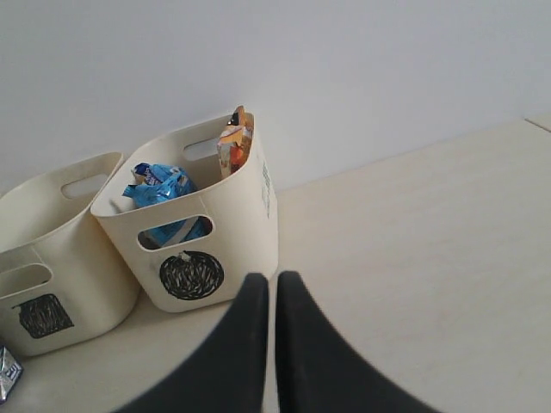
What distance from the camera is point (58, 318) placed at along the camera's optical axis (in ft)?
1.521

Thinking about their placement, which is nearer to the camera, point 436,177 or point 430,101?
point 436,177

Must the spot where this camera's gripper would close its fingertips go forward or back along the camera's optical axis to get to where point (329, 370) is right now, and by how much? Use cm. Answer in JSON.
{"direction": "back", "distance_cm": 4.9}

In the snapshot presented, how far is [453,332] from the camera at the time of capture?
351mm

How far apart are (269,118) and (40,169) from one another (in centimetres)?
35.4

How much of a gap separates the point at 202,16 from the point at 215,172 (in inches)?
8.56

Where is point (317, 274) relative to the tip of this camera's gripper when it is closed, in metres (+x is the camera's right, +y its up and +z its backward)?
(0.048, -0.063, -0.345)

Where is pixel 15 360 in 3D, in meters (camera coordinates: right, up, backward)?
(-0.281, -0.187, -0.466)

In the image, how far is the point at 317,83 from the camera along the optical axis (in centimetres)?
59.8

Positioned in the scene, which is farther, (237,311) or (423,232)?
(423,232)

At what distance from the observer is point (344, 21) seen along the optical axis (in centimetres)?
56.1

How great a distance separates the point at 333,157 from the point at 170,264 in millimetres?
318

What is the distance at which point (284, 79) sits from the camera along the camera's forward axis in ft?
1.951

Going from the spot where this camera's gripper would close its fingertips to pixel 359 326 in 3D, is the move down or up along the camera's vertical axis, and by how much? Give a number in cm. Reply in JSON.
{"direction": "down", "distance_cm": 9.3}

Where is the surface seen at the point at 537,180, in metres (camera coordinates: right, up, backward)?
(0.305, 0.010, -0.496)

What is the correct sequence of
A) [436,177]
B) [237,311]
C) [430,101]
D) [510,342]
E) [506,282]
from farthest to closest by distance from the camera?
[430,101], [436,177], [506,282], [510,342], [237,311]

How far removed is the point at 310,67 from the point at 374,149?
161 mm

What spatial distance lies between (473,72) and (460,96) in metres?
0.036

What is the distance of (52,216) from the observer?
0.647 metres

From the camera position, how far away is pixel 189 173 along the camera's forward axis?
64.3cm

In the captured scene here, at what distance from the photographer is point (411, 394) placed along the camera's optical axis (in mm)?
315

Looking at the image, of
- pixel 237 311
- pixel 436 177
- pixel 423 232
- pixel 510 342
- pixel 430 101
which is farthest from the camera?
pixel 430 101

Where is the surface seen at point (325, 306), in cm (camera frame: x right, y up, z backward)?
(5.1, -11.6, -42.0)

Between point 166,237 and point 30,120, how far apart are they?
0.306m

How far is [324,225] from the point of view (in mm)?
549

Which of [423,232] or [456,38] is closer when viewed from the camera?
[423,232]

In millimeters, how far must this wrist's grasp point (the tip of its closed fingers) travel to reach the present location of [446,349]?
275
